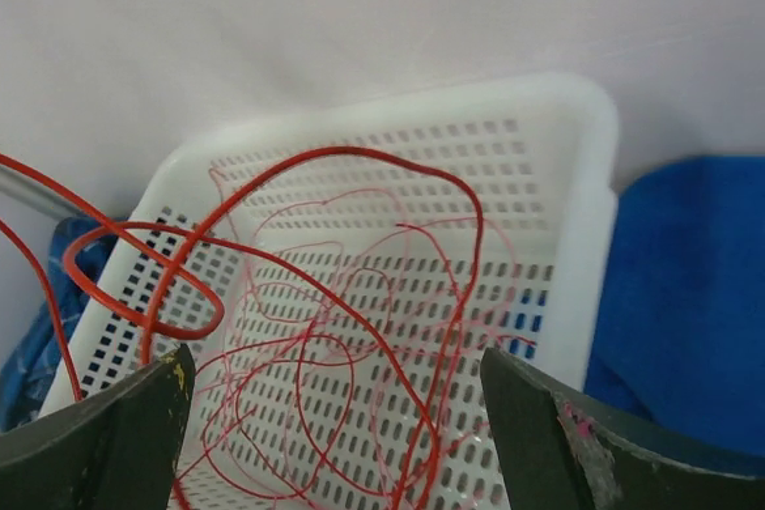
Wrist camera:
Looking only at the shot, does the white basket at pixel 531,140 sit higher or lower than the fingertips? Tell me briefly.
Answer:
In the shot, the white basket at pixel 531,140 appears higher than the fingertips.
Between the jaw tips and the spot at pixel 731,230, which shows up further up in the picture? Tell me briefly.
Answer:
In the picture, the spot at pixel 731,230 appears further up.
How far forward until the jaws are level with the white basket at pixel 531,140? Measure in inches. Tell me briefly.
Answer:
About 5.3 in along the axis.
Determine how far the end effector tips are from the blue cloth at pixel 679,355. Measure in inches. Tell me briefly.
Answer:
It measures 6.6 in.
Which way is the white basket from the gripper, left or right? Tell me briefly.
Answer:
Easy: right.
